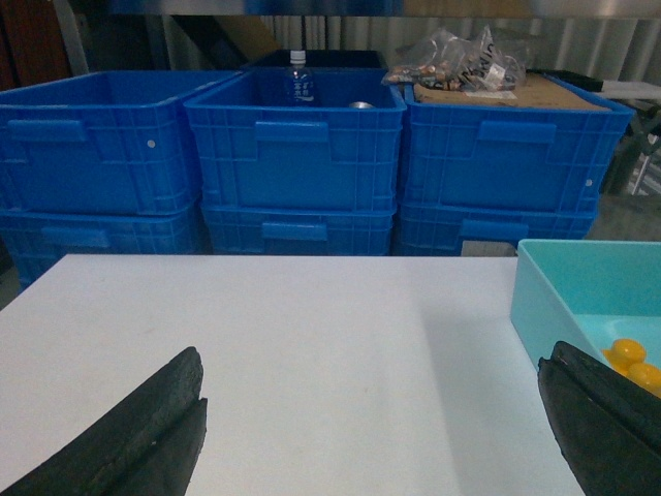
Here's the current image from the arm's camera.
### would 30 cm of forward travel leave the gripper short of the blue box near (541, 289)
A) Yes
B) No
B) No

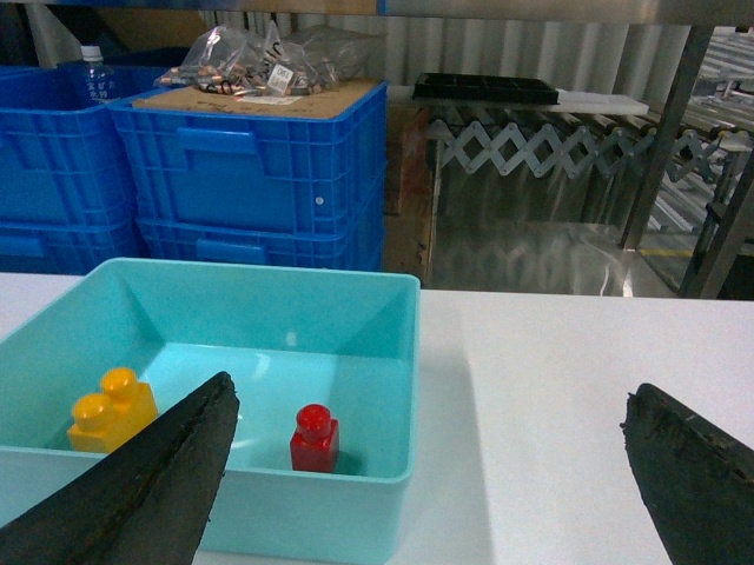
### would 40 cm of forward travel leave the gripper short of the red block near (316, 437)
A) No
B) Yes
A) No

